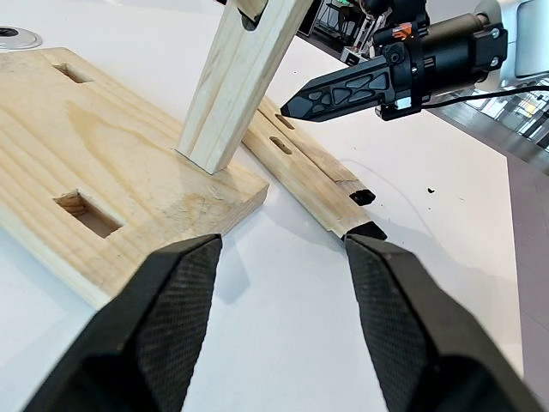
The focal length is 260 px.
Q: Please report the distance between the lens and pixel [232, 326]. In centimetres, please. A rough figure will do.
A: 15
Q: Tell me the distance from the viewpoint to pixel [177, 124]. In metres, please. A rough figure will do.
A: 0.22
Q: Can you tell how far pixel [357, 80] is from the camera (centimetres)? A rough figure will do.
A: 18
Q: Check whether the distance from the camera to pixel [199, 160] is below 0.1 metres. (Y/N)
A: N
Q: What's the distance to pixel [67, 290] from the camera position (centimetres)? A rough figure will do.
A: 13
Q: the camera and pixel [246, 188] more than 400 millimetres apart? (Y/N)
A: N
